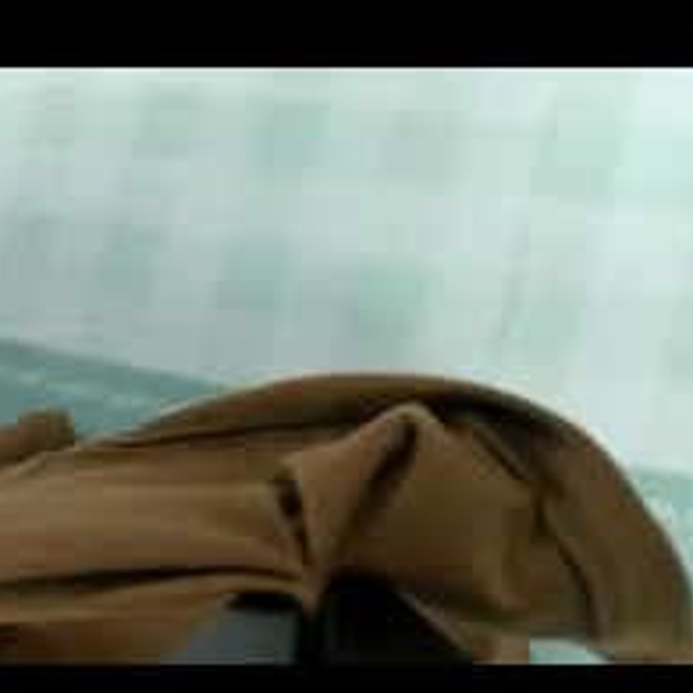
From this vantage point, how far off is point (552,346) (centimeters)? Maybe 40.6 centimeters.
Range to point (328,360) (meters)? I'd say 0.436 meters.
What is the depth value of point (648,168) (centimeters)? Around 40.7 centimeters.
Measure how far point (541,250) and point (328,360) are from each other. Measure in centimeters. Approximately 12.2 centimeters.
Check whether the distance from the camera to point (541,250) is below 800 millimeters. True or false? true
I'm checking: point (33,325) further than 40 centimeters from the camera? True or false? true
